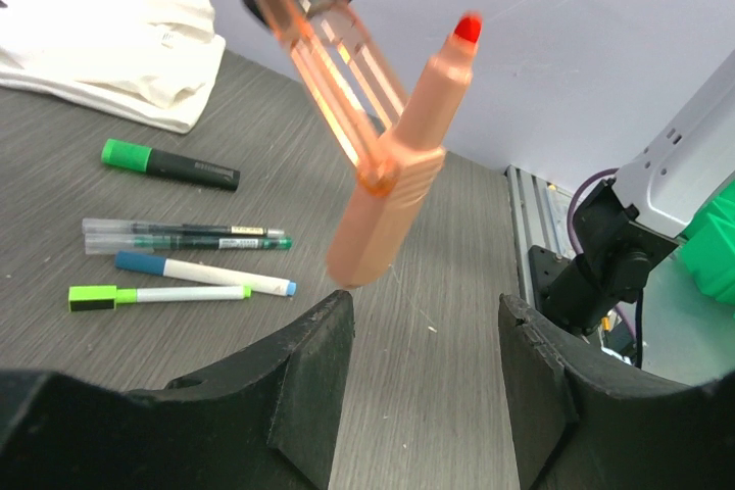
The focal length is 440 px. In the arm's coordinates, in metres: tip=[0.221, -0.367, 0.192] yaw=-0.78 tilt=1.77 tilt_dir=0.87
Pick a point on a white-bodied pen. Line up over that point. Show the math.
White-bodied pen: pixel (139, 262)
Spot straight below the gripper: below the image
Offset right in the image ≈ -0.155 m
Offset up in the image ≈ 0.127 m
Image right, in the arm's axes = (cos(yaw), sin(yaw)) = (cos(-0.78), sin(-0.78)) = (0.711, -0.703)
Image up, in the arm's axes = (-sin(yaw), cos(yaw)) = (0.703, 0.711)
Move = offset right · image right + offset up · image up = -0.155 · (0.711, -0.703) + 0.127 · (0.703, 0.711) = (-0.021, 0.199) m
Goal = tip + move = (0.221, -0.367) + (-0.021, 0.199) = (0.200, -0.168) m
Length of the move = √((-0.021)² + 0.199²) = 0.200 m
Lined up before the move (within 0.02 m)? 0.200 ≥ 0.02, so no
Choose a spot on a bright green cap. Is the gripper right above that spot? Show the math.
Bright green cap: pixel (125, 155)
Spot straight below the gripper: below the image
Offset right in the image ≈ -0.214 m
Offset up in the image ≈ 0.225 m
Image right, in the arm's axes = (cos(yaw), sin(yaw)) = (cos(-0.78), sin(-0.78)) = (0.711, -0.703)
Image up, in the arm's axes = (-sin(yaw), cos(yaw)) = (0.703, 0.711)
Move = offset right · image right + offset up · image up = -0.214 · (0.711, -0.703) + 0.225 · (0.703, 0.711) = (0.006, 0.310) m
Goal = tip + move = (0.221, -0.367) + (0.006, 0.310) = (0.227, -0.057) m
Length of the move = √(0.006² + 0.310²) = 0.310 m
Lined up (within 0.02 m)? 0.310 ≥ 0.02, so no
